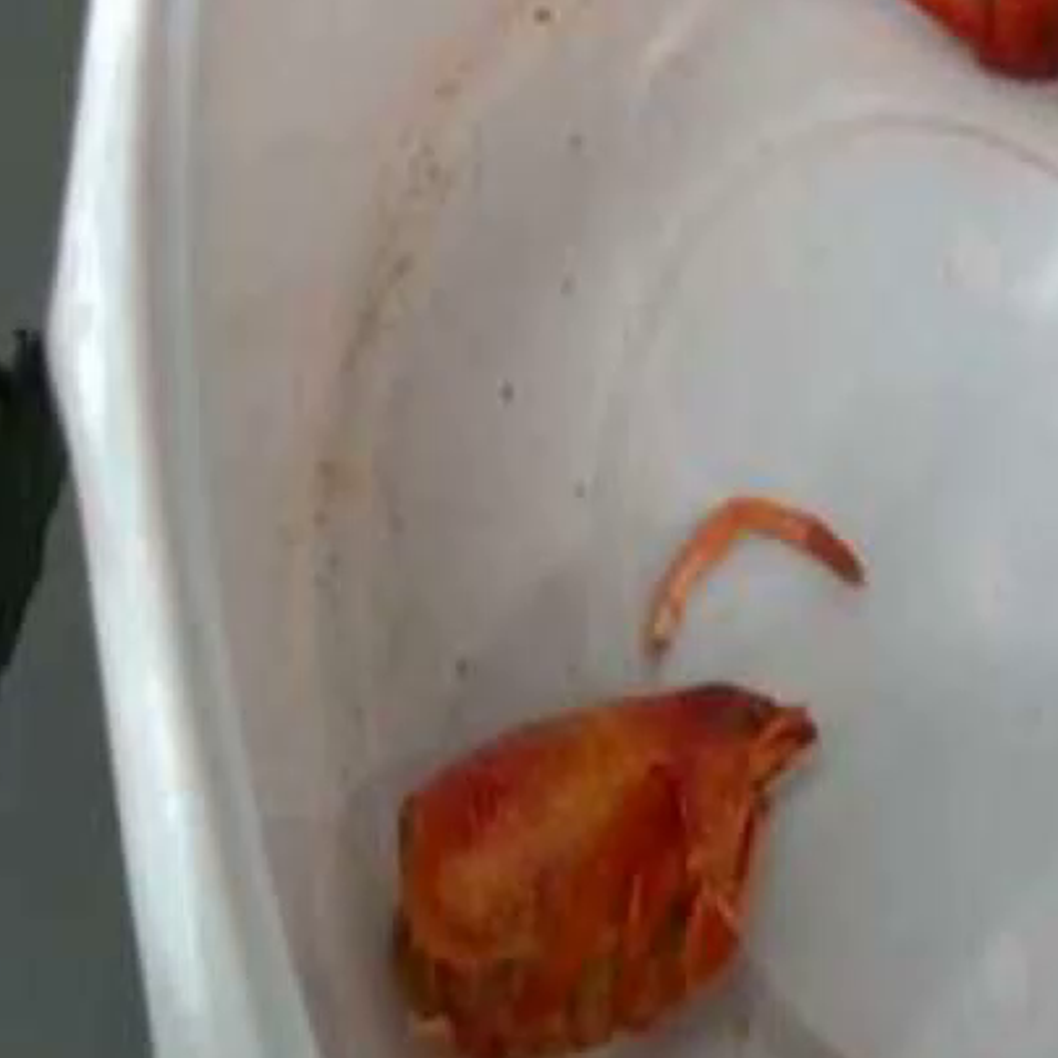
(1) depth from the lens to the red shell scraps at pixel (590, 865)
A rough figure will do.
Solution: 15 centimeters
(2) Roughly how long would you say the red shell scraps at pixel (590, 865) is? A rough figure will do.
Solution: 5 centimeters
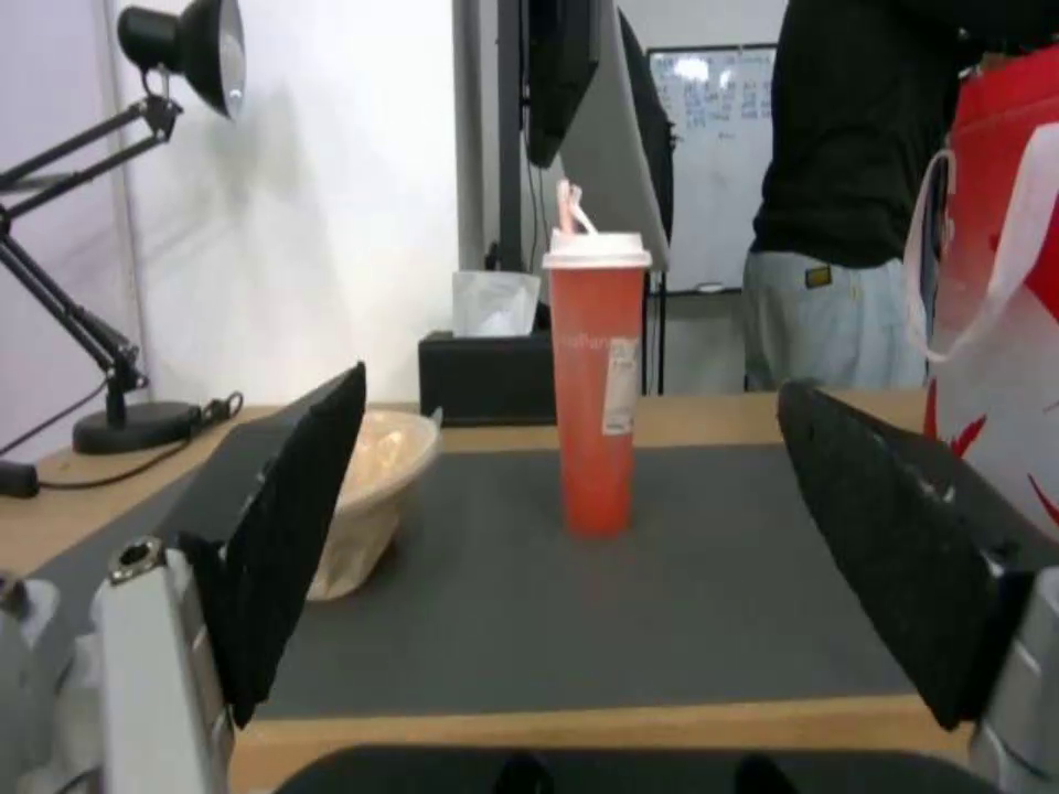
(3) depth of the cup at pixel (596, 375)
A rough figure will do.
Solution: 43 centimeters
